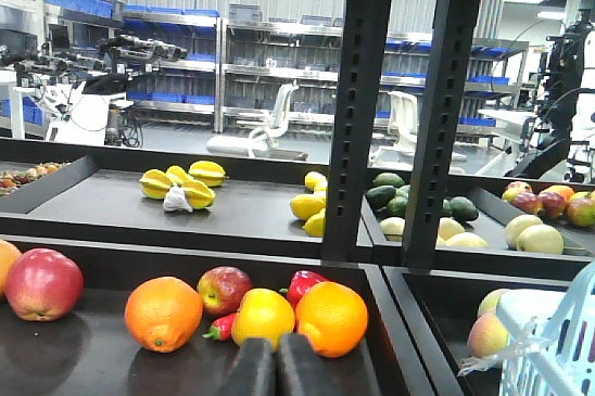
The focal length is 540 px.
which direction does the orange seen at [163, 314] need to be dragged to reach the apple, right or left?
Left.
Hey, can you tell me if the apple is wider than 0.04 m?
Yep.
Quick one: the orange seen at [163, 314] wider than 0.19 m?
Nope.
